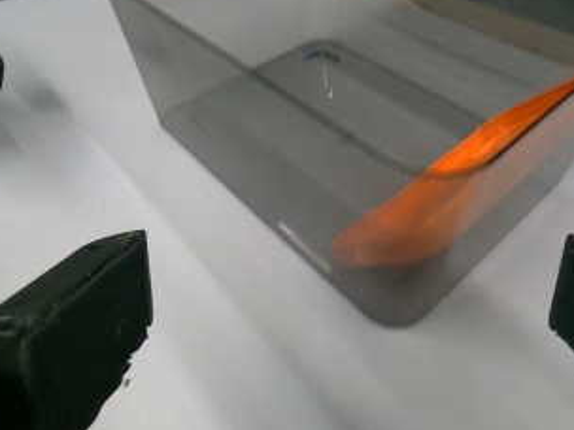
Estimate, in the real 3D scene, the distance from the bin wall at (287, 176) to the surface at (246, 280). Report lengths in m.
They're about 0.064 m apart.
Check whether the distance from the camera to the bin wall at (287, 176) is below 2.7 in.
no
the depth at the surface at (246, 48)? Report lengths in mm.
It's roughly 316 mm from the lens.
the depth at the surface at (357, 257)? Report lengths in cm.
Somewhere near 16.4 cm.
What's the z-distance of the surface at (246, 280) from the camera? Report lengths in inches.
The surface at (246, 280) sits about 8.1 in away.
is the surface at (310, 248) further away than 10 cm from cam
yes
